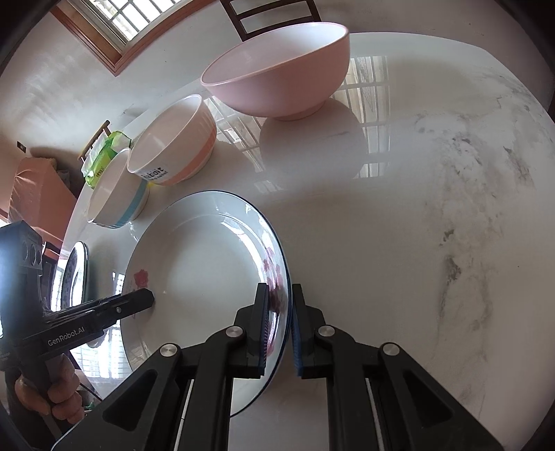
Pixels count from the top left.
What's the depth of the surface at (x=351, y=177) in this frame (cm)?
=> Around 15.4 centimetres
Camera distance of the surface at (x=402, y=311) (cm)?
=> Around 10.7 centimetres
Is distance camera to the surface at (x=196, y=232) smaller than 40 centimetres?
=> Yes
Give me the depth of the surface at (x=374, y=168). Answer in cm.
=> Around 14.9 centimetres
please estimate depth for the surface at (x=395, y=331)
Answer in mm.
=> Around 105 millimetres
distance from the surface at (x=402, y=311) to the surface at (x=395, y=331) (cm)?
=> Around 1.3 centimetres
